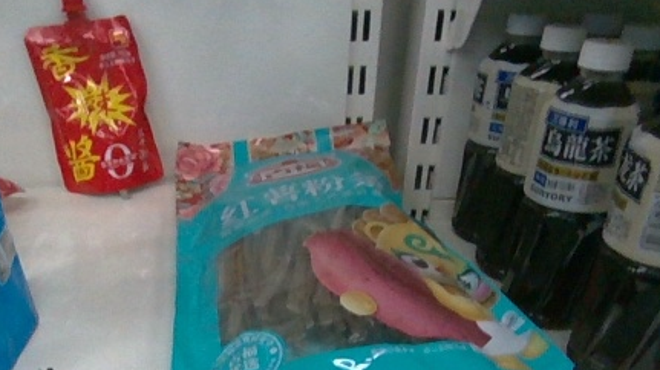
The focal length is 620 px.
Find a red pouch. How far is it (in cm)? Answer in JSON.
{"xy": [86, 64], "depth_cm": 53.4}
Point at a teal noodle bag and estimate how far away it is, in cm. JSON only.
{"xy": [339, 338], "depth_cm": 31.1}
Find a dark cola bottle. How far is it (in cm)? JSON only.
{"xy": [590, 116], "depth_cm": 39.0}
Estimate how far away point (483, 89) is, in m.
0.535
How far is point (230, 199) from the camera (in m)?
0.490
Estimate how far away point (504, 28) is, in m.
0.535
